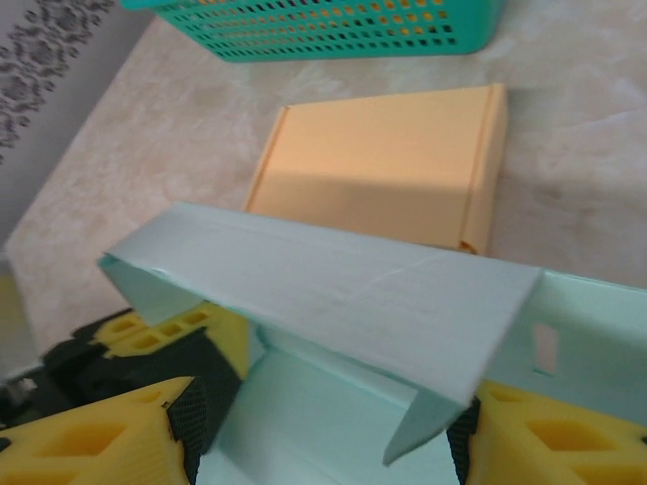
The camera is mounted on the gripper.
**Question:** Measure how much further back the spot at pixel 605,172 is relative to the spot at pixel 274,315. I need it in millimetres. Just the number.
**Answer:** 119

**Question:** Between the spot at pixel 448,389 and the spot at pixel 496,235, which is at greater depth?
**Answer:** spot at pixel 496,235

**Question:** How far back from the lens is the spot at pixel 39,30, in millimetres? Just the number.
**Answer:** 515

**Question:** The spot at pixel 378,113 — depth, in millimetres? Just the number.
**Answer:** 248

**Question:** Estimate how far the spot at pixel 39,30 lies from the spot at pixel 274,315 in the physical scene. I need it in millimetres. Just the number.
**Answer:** 627

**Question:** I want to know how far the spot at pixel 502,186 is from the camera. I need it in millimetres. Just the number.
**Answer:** 238

